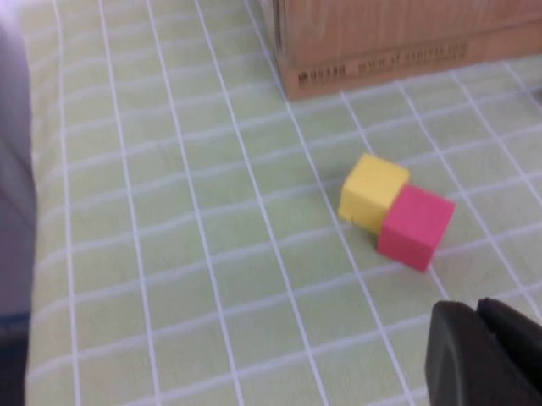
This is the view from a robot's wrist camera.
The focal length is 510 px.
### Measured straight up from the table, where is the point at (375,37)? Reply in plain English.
The point at (375,37) is 0.06 m above the table.

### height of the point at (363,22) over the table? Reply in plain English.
Measured up from the table, the point at (363,22) is at 0.07 m.

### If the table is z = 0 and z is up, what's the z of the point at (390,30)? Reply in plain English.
The point at (390,30) is 0.06 m above the table.

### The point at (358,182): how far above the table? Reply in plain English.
Relative to the table, the height of the point at (358,182) is 0.04 m.

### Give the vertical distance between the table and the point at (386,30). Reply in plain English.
Measured up from the table, the point at (386,30) is at 0.06 m.

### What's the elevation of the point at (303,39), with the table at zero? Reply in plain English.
The point at (303,39) is 0.07 m above the table.

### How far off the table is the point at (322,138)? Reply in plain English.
Measured up from the table, the point at (322,138) is at 0.00 m.

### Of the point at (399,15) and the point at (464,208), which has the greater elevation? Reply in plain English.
The one that's higher is the point at (399,15).

